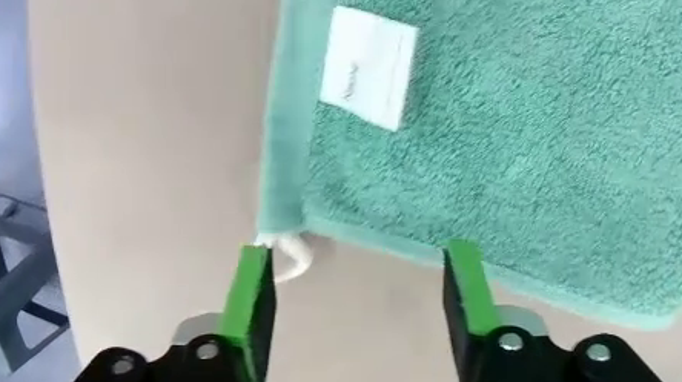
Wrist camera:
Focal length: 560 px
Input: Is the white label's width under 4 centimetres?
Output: Yes
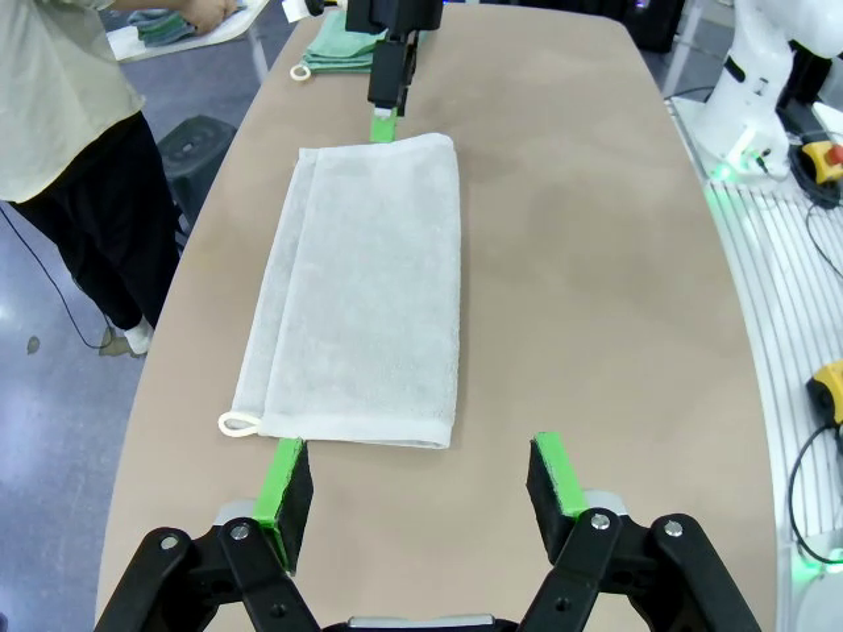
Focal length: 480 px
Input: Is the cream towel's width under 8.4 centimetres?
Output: No
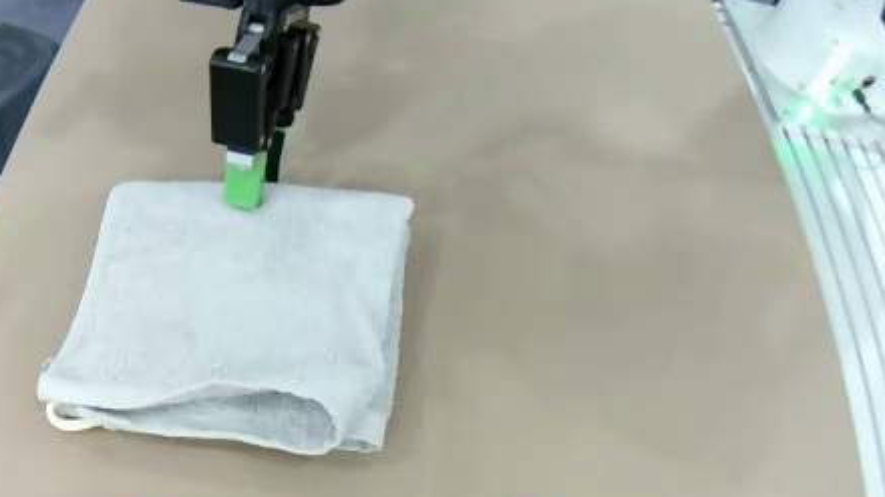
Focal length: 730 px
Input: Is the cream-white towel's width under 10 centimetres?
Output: No
